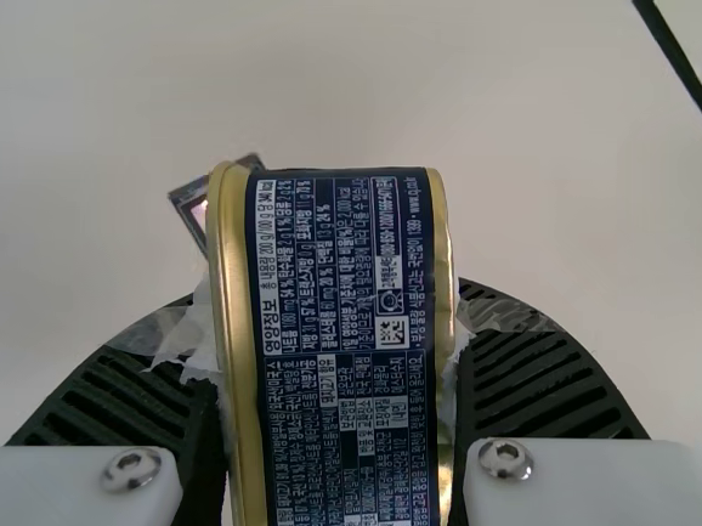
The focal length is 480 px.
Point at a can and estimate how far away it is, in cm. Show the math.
Pixel: (330, 266)
Endpoints: (223, 368), (454, 348)
Size in the image = sqrt((454 - 223)^2 + (368 - 348)^2) = 232 px
Actual size: about 4.7 cm
Distance from the camera = focal length * actual size / size in the image = 480 * 4.7 / 232 = 9.7 cm
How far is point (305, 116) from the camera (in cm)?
33.1
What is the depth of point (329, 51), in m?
0.34
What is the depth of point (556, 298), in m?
0.36
